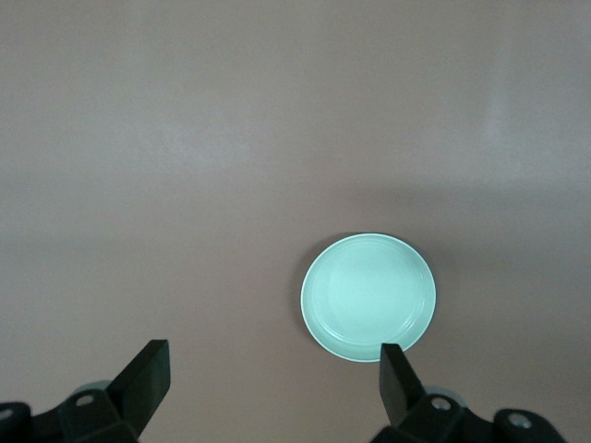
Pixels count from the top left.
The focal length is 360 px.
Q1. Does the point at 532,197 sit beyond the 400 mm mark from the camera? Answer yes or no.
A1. Yes

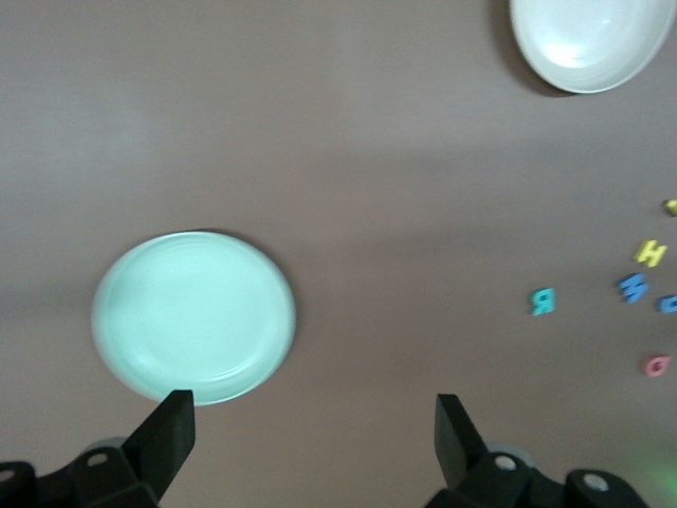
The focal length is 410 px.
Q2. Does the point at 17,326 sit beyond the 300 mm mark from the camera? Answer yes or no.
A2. Yes

